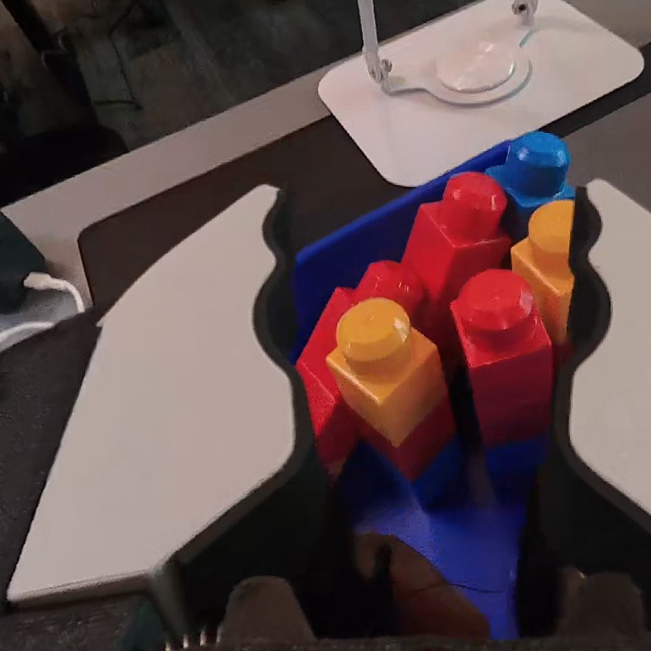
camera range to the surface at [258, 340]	9.3cm
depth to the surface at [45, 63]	184.4cm
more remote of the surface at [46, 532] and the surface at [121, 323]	the surface at [121, 323]
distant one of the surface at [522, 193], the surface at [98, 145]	the surface at [98, 145]
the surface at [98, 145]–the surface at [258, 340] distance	172.3cm
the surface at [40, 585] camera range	7.0cm
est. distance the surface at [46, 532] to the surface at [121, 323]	3.1cm
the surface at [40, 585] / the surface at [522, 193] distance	24.3cm
